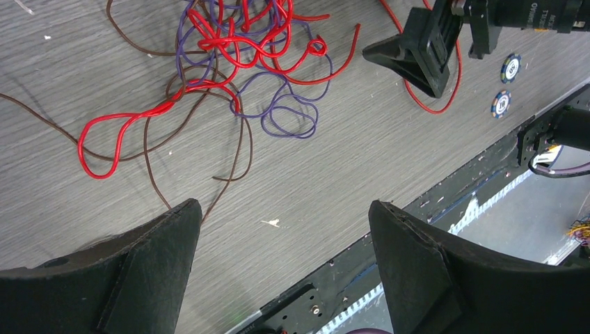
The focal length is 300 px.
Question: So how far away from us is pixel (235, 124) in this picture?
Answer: That's 10.1 inches.

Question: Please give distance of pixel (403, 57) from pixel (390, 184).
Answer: roughly 8.3 inches

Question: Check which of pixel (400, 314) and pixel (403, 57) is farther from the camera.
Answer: Pixel (403, 57) sits farther back.

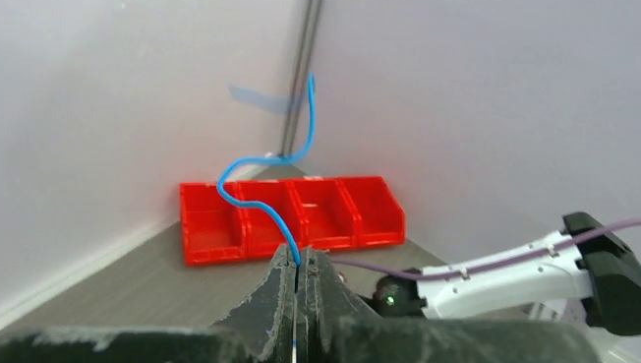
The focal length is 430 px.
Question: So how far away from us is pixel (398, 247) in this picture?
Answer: That's 39.4 inches.

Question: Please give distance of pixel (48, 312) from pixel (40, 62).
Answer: roughly 16.5 inches

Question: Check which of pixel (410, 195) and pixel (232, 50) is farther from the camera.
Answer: Pixel (410, 195) sits farther back.

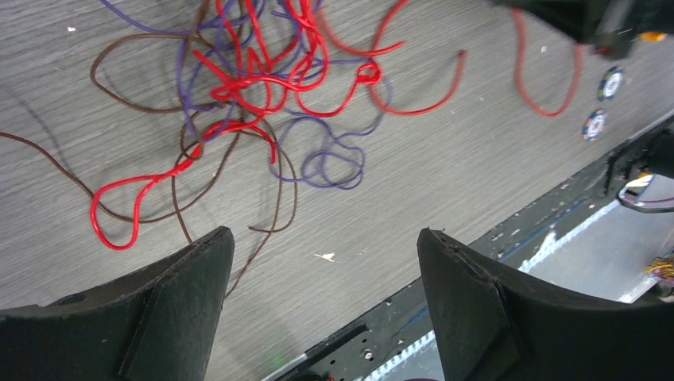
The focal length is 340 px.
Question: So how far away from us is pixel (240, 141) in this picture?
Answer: That's 8.8 inches.

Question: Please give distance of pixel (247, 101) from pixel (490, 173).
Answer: roughly 10.5 inches

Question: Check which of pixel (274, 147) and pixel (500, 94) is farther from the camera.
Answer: Pixel (500, 94) sits farther back.

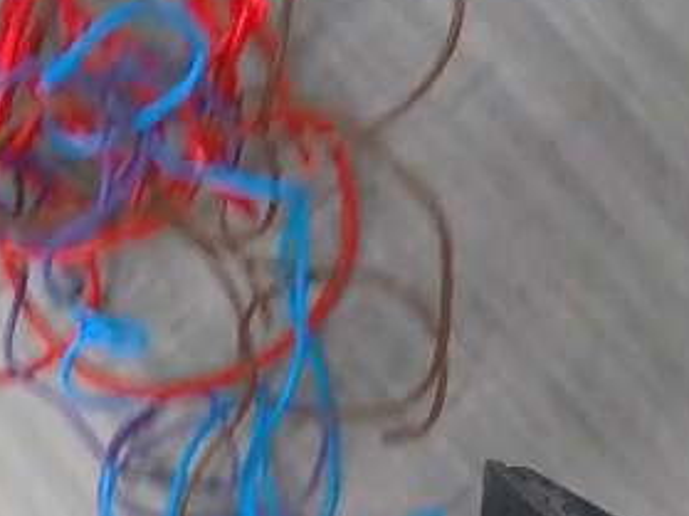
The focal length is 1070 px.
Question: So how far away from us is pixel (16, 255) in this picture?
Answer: That's 10.5 inches.

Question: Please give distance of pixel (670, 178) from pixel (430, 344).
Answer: roughly 2.4 inches

